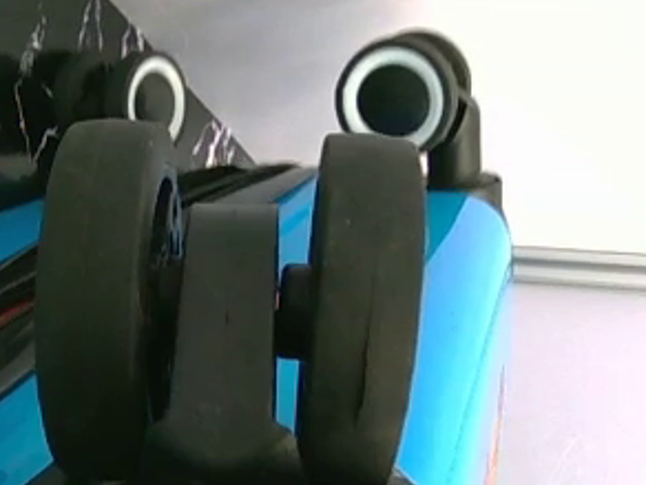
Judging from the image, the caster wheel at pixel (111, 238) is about 49 millimetres long.
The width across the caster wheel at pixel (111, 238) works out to 16 millimetres.
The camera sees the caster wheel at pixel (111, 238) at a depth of 111 millimetres.
